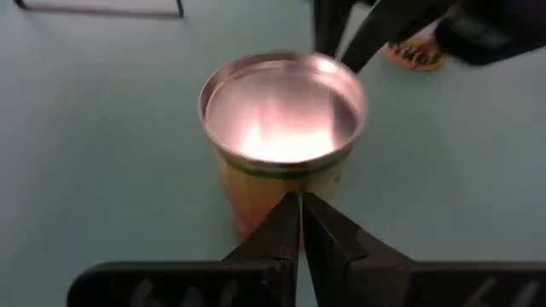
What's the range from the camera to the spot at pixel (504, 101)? 0.245 meters
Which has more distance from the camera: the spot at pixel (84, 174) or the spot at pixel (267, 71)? the spot at pixel (84, 174)
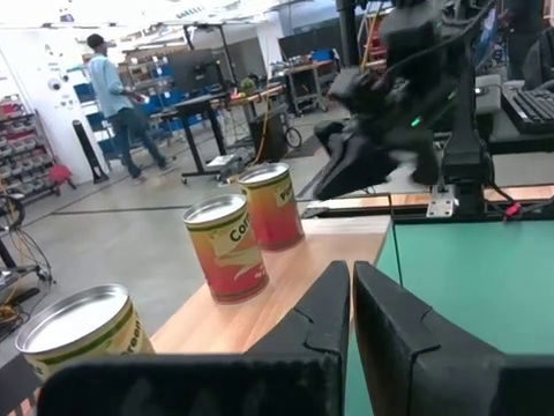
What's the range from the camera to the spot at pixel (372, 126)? 0.392 meters
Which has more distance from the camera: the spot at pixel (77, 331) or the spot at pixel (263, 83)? the spot at pixel (263, 83)
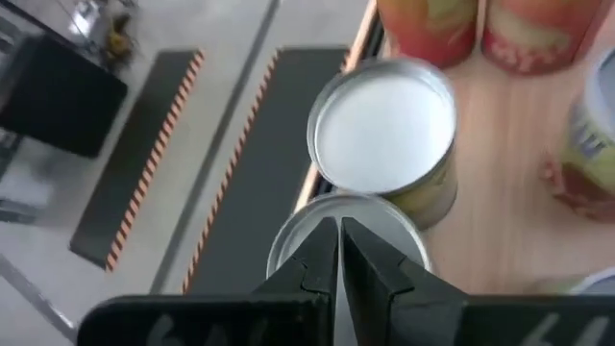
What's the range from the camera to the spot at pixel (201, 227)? 1.546 meters
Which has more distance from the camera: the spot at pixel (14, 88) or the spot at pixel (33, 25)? the spot at pixel (33, 25)
